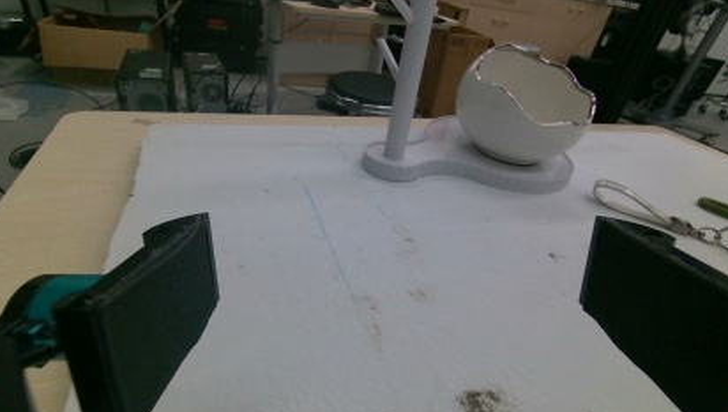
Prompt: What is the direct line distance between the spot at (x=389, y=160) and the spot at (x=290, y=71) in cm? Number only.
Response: 166.8

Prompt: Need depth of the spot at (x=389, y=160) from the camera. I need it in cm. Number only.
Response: 36.6

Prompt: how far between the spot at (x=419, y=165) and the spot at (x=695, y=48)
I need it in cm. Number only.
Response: 396.3

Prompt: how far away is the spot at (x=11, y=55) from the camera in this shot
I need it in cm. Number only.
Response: 214.5

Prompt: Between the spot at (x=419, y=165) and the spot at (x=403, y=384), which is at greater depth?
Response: spot at (x=419, y=165)

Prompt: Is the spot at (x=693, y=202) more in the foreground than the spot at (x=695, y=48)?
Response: Yes.

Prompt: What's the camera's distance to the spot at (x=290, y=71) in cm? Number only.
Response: 187.0

